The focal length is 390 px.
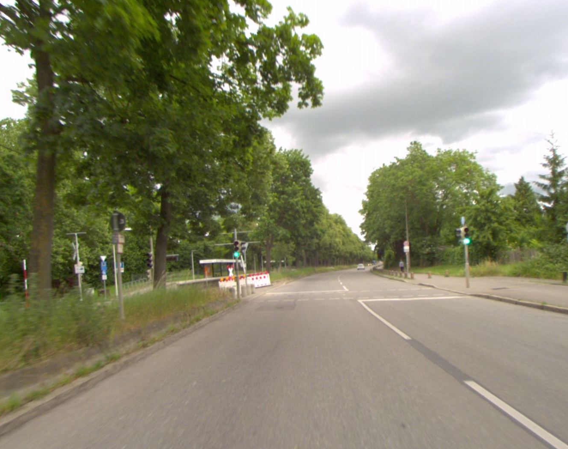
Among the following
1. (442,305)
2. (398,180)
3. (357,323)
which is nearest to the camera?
(357,323)

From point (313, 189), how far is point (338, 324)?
35.6m

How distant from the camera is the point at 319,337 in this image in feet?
30.8

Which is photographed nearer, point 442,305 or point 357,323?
point 357,323

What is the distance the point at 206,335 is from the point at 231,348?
6.61 ft

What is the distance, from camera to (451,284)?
24243 millimetres

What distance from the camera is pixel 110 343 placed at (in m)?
7.19

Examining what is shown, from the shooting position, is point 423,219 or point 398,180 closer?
point 398,180

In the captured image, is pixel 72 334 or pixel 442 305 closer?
pixel 72 334

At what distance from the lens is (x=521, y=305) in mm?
12565

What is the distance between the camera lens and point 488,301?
48.7 feet

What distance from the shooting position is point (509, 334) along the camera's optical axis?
8.56 m

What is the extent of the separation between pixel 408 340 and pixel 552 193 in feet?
80.3

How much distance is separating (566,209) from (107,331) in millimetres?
28841

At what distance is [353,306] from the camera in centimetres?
1599

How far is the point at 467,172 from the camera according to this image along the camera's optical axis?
47151 mm

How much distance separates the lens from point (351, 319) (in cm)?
1243

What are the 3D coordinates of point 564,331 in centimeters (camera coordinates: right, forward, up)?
(670, 871, -252)

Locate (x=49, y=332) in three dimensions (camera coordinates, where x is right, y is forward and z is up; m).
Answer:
(-3.33, 5.63, -1.55)

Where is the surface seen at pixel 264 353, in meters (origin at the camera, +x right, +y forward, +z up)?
(-0.37, 7.53, -2.55)

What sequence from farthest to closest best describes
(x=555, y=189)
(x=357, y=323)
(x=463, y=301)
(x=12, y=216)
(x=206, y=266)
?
1. (x=206, y=266)
2. (x=12, y=216)
3. (x=555, y=189)
4. (x=463, y=301)
5. (x=357, y=323)

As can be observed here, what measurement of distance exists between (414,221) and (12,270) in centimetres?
5011

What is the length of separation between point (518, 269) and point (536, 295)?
1302 cm
